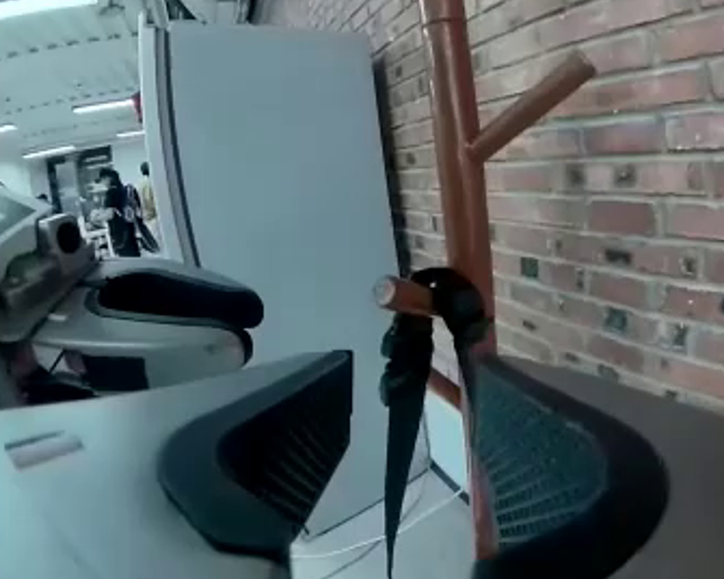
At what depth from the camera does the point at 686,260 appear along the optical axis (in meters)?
0.307

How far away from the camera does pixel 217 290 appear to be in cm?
20.2

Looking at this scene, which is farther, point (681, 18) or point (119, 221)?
point (119, 221)

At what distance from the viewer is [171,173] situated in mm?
607

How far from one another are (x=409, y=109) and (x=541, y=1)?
17.05 inches

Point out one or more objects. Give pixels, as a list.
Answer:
- strap [396,482]

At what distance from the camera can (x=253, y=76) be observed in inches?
23.82

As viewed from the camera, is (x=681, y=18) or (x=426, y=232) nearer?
(x=681, y=18)

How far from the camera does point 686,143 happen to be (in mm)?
250

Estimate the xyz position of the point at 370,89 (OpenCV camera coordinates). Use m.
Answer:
(0.008, -0.500, 0.725)

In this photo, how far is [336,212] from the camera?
0.786m

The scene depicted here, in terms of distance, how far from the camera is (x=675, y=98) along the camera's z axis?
237 mm

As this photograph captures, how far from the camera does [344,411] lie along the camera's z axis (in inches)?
4.25

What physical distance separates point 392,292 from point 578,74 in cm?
15.4

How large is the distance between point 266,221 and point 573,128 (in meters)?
0.636

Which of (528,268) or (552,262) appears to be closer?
(552,262)

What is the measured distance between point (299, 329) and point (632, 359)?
2.315 feet

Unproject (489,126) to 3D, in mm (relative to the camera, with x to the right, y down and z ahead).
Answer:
(77, -99, 172)
